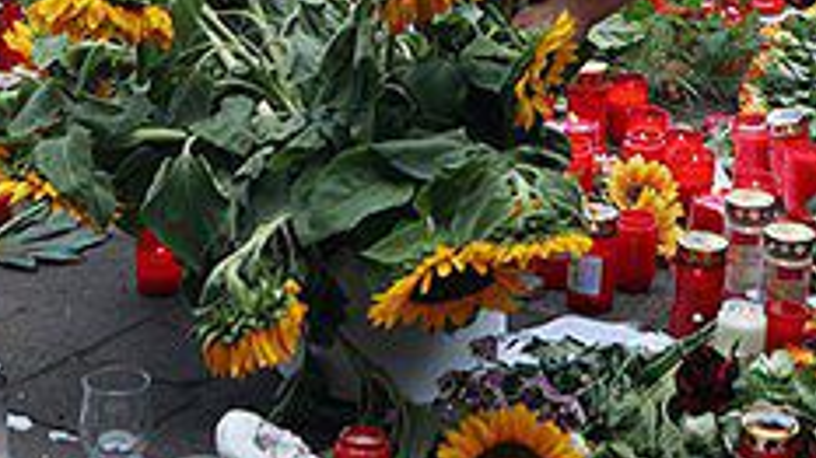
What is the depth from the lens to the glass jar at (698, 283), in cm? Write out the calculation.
Opposite edges: (690, 230), (684, 336)
Actual size across the line of sight ≈ 15.7 cm
Size in pixels = √((690 − 684)² + (336 − 230)²) = 106 px
Focal length ≈ 2690 px
Distance = focal length × actual size / size in pixels = 2690 × 15.7 / 106 = 398.4 cm
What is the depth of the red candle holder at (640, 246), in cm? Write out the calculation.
Opposite edges: (639, 208), (636, 294)
Actual size across the line of sight ≈ 13.4 cm
Size in pixels = √((639 − 636)² + (294 − 208)²) = 86 px
Distance = focal length × actual size / size in pixels = 2690 × 13.4 / 86 = 419.1 cm
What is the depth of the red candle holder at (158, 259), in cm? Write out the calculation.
Opposite edges: (147, 231), (147, 296)
Actual size across the line of sight ≈ 10.1 cm
Size in pixels = 296 − 231 = 65 px
Distance = focal length × actual size / size in pixels = 2690 × 10.1 / 65 = 418.0 cm
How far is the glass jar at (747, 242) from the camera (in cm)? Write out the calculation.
Opposite edges: (750, 188), (750, 297)
Actual size across the line of sight ≈ 16.4 cm
Size in pixels = 297 − 188 = 109 px
Distance = focal length × actual size / size in pixels = 2690 × 16.4 / 109 = 404.7 cm
